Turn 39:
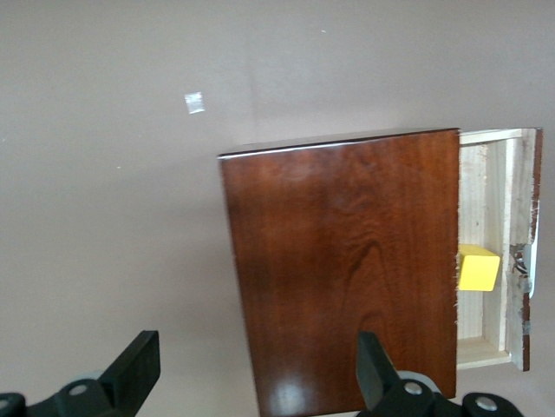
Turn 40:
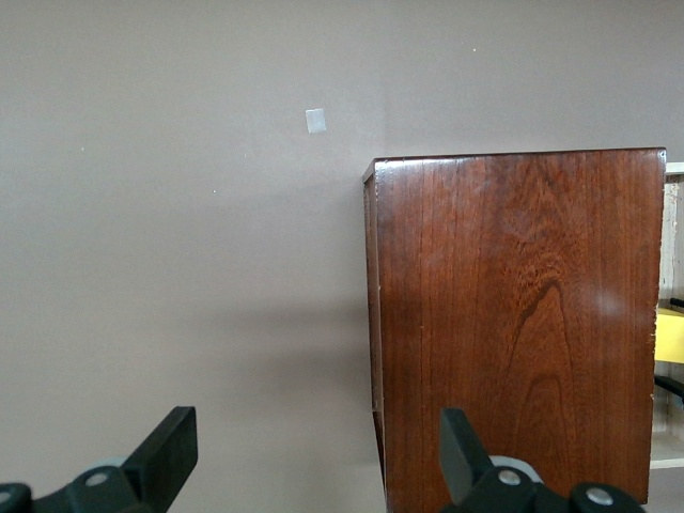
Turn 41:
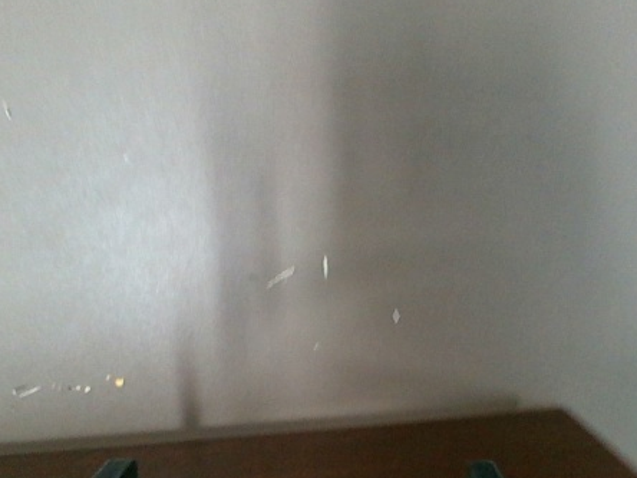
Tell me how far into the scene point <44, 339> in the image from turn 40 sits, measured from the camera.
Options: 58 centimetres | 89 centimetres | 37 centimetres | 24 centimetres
58 centimetres
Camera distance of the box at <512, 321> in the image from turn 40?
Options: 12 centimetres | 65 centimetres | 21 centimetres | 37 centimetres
37 centimetres
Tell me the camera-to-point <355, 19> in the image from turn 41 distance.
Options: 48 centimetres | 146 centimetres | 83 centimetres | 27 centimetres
27 centimetres
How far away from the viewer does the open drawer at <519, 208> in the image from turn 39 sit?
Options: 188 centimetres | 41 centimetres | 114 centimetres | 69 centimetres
41 centimetres
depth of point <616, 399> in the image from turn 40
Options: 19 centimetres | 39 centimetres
39 centimetres
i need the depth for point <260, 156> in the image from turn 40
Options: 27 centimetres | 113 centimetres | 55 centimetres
55 centimetres
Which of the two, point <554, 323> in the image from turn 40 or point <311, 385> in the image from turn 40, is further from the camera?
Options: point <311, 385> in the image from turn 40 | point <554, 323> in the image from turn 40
point <311, 385> in the image from turn 40
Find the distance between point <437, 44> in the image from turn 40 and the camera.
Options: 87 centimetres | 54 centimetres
54 centimetres
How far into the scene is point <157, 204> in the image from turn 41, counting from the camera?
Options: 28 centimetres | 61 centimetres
28 centimetres
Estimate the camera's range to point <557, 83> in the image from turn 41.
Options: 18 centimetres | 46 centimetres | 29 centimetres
29 centimetres
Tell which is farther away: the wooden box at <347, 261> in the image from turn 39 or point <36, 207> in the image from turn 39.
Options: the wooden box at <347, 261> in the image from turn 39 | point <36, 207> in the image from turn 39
point <36, 207> in the image from turn 39
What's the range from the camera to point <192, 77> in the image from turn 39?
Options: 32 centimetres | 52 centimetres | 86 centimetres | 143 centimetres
52 centimetres
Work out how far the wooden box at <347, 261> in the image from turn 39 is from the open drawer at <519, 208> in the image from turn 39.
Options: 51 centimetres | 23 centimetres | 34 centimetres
23 centimetres
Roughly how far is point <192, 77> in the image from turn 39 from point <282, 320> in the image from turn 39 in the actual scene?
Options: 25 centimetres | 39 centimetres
39 centimetres
